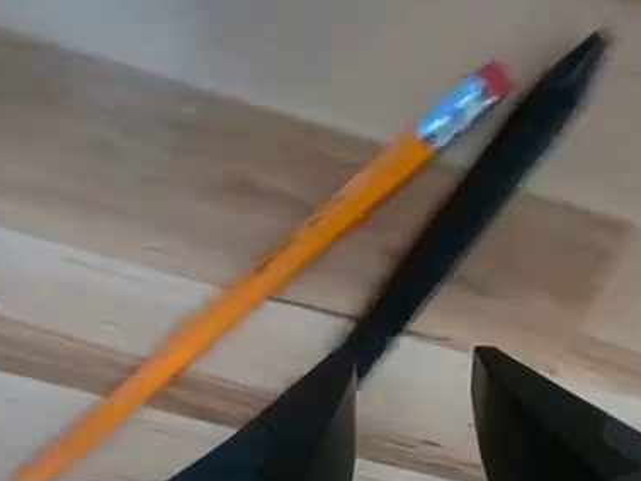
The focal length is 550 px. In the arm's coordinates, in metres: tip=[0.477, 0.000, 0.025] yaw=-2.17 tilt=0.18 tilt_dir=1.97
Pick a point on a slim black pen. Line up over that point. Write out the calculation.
Slim black pen: pixel (470, 199)
Where the gripper would land: (424, 309)
Error right in the picture ~ 0.008 m
Error up in the picture ~ 0.027 m
Picture right, in the arm's axes = (cos(yaw), sin(yaw)) = (cos(-2.17), sin(-2.17)) = (-0.564, -0.826)
Picture up, in the arm's axes = (-sin(yaw), cos(yaw)) = (0.826, -0.564)
Move = error right * picture right + error up * picture up = 0.008 * (-0.564, -0.826) + 0.027 * (0.826, -0.564) = (0.018, -0.022) m
Goal = tip + move = (0.477, 0.000) + (0.018, -0.022) = (0.495, -0.022) m
Length of the move = sqrt(0.018**2 + (-0.022)**2) = 0.028 m
Lined up before the move (within 0.02 m)? 0.028 >= 0.02, so no
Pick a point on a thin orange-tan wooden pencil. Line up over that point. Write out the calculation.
Thin orange-tan wooden pencil: pixel (260, 271)
Where the gripper would land: (424, 309)
Error right in the picture ~ -0.038 m
Error up in the picture ~ 0.009 m
Picture right, in the arm's axes = (cos(yaw), sin(yaw)) = (cos(-2.17), sin(-2.17)) = (-0.564, -0.826)
Picture up, in the arm's axes = (-sin(yaw), cos(yaw)) = (0.826, -0.564)
Move = error right * picture right + error up * picture up = -0.038 * (-0.564, -0.826) + 0.009 * (0.826, -0.564) = (0.029, 0.026) m
Goal = tip + move = (0.477, 0.000) + (0.029, 0.026) = (0.506, 0.026) m
Length of the move = sqrt(0.029**2 + 0.026**2) = 0.039 m
Lined up before the move (within 0.02 m)? 0.039 >= 0.02, so no
